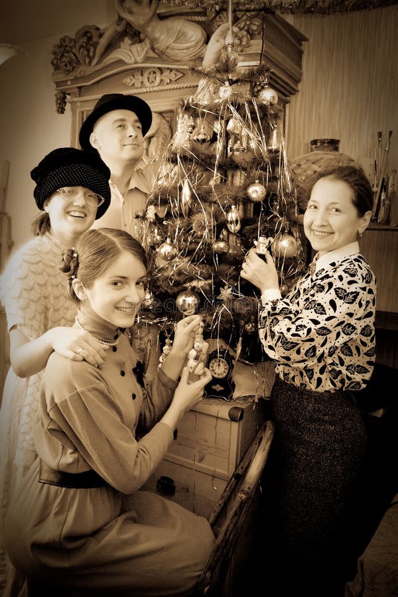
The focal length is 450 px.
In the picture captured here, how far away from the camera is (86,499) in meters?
1.05

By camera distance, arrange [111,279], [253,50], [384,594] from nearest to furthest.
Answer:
[111,279] < [384,594] < [253,50]

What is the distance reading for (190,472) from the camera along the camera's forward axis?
1.48 metres

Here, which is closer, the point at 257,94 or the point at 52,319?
the point at 52,319

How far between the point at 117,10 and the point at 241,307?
95 cm

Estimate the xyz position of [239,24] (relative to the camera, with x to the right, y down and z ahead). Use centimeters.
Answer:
(13, -87, 142)

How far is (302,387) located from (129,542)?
63cm

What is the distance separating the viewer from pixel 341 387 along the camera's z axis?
131cm

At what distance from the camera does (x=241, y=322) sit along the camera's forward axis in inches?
53.0

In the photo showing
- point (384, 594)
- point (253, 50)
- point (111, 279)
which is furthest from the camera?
point (253, 50)

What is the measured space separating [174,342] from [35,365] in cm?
39

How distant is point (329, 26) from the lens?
4.76ft

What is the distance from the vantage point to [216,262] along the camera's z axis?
4.36ft

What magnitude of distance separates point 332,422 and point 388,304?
405 mm

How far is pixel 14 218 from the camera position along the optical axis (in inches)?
47.2

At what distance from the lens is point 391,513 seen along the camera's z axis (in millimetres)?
1407

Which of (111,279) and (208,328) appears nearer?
(111,279)

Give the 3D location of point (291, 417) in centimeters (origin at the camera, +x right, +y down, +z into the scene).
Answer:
(28, 36, 137)

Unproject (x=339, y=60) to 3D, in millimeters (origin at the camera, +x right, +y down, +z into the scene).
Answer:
(454, -771, 1458)

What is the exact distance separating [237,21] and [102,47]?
1.41ft

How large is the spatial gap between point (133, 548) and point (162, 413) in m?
0.35

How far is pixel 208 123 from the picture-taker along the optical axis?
1.34 m
